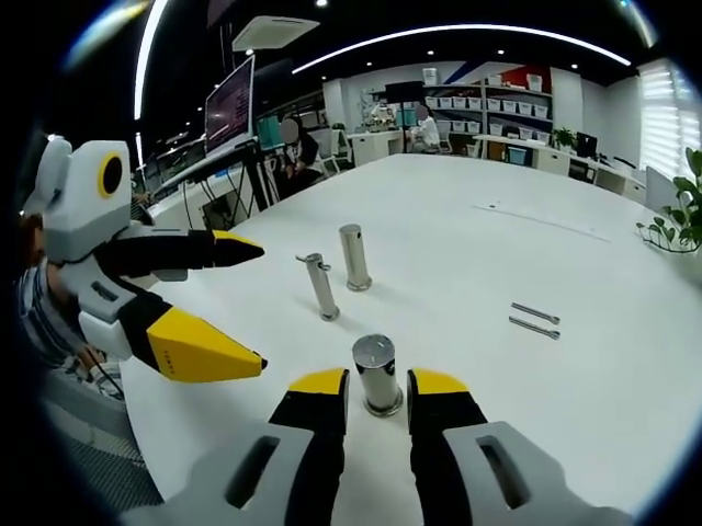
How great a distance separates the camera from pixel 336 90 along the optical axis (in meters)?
4.512

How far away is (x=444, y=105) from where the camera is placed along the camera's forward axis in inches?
148.60

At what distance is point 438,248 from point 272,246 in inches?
9.69

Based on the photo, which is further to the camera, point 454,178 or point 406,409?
point 454,178

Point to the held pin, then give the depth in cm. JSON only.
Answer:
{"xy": [375, 373], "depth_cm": 9.7}

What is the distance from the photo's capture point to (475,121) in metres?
3.601

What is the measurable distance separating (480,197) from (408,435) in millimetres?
450

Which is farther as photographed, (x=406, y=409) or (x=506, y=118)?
(x=506, y=118)

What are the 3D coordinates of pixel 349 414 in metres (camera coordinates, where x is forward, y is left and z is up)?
(0.129, 0.010, -0.096)

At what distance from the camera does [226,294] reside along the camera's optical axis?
253mm

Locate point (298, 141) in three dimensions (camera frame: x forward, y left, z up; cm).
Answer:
(198.1, 65.2, 123.8)

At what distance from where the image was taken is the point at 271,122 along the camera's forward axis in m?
1.378

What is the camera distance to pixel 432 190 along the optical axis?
1.583 feet

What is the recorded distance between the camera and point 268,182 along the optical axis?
63.04 inches

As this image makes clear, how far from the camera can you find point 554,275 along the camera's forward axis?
0.675 feet

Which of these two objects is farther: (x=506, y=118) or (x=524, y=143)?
(x=506, y=118)

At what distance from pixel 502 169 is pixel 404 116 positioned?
2.959 m

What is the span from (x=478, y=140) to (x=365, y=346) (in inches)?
122.58
